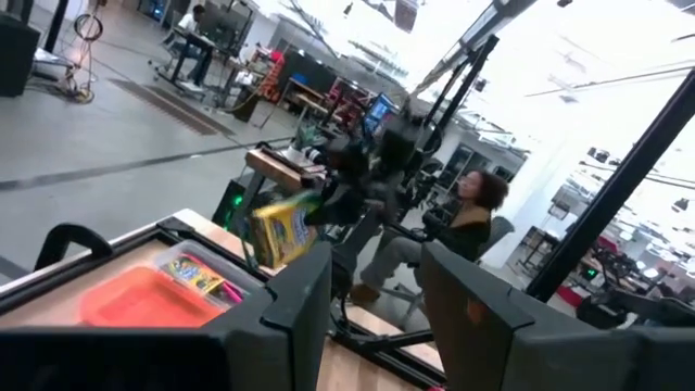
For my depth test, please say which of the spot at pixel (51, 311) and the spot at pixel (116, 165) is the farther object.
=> The spot at pixel (116, 165)
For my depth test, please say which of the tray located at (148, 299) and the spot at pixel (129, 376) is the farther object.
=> The tray located at (148, 299)
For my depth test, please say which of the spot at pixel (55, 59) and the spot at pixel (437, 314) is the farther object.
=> The spot at pixel (55, 59)
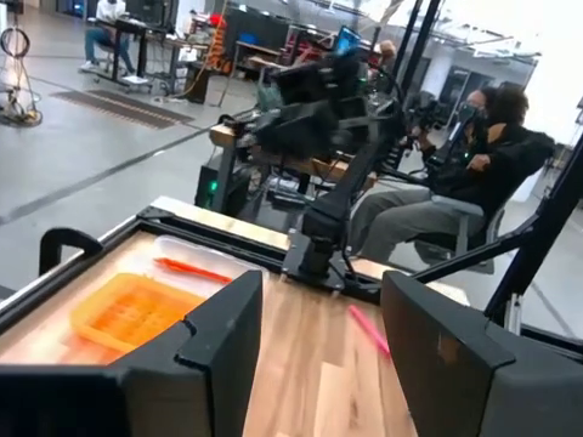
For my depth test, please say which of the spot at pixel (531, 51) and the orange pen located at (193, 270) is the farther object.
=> The spot at pixel (531, 51)
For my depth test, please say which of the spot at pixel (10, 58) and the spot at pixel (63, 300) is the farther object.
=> The spot at pixel (10, 58)
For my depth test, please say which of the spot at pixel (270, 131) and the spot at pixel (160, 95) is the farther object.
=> The spot at pixel (160, 95)
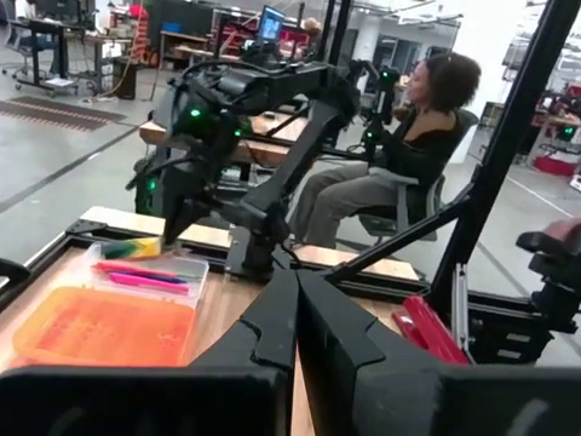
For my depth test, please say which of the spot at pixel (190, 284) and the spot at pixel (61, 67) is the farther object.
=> The spot at pixel (61, 67)
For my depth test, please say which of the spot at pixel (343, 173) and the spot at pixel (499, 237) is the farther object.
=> The spot at pixel (499, 237)
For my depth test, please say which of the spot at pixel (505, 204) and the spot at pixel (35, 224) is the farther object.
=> The spot at pixel (505, 204)
